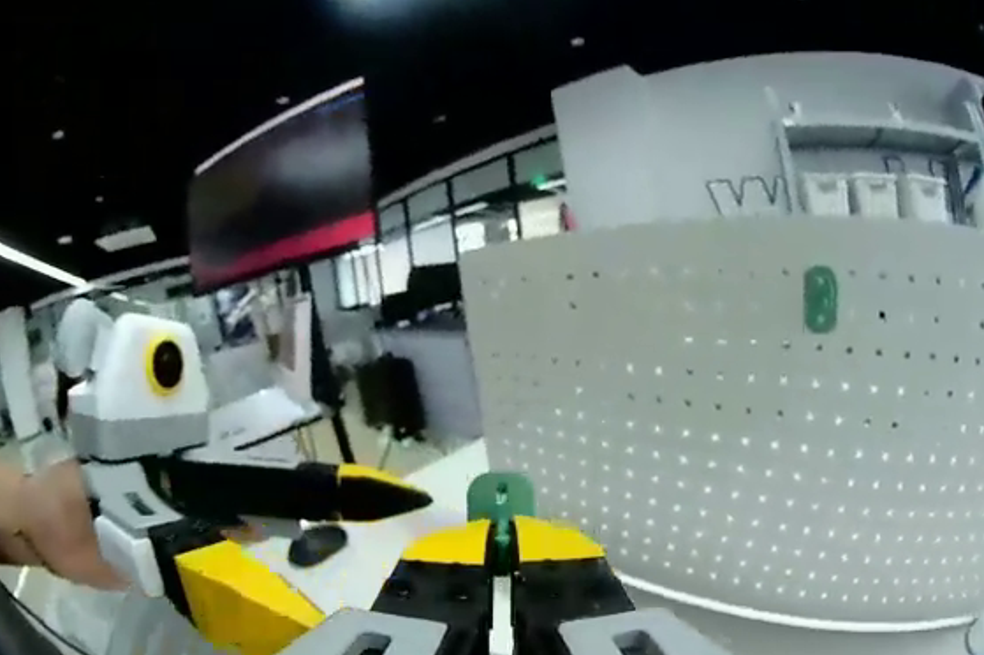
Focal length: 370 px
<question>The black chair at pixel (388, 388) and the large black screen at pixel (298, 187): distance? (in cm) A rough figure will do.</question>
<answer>~209 centimeters</answer>
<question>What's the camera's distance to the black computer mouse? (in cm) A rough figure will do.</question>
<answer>~42 centimeters</answer>
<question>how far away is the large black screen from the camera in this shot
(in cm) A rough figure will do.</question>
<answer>~61 centimeters</answer>
